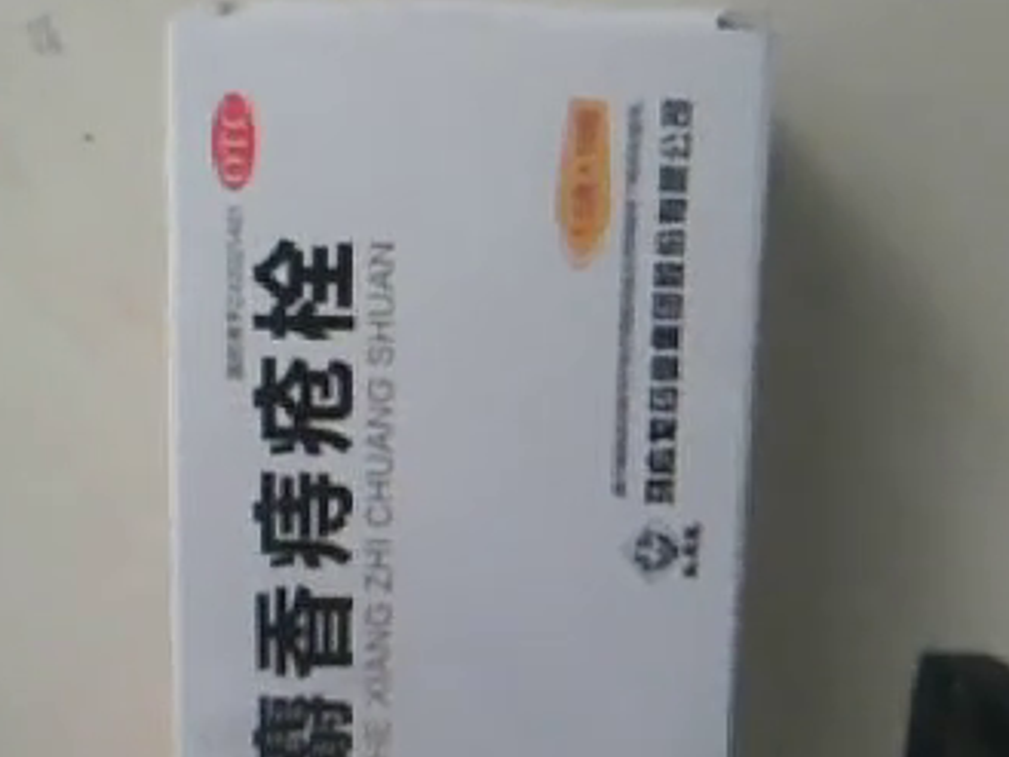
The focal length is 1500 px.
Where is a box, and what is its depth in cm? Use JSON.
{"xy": [464, 228], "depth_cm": 14.5}
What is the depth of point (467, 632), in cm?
15.2
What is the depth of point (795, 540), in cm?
18.6
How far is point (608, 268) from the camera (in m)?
0.147
